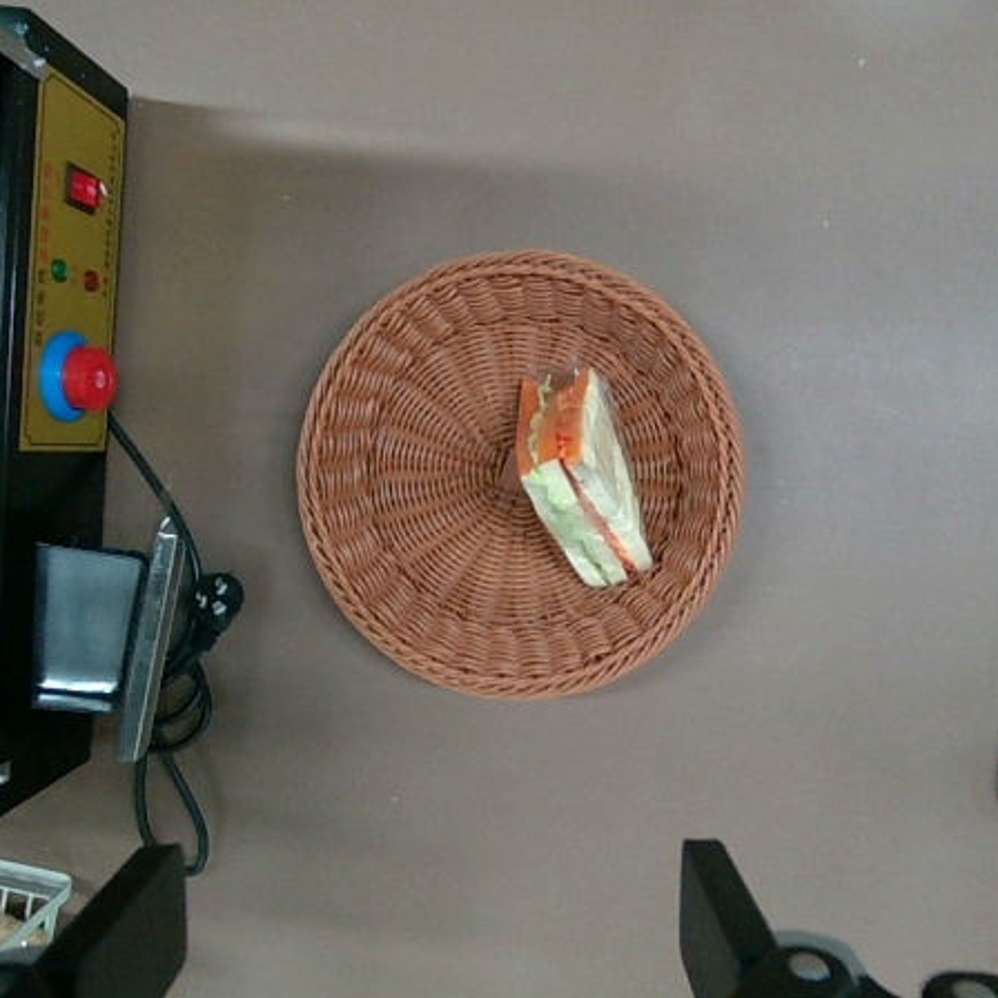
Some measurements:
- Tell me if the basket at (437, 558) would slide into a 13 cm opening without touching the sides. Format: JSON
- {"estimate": false}
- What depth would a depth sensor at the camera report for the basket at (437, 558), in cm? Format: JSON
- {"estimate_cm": 61.2}
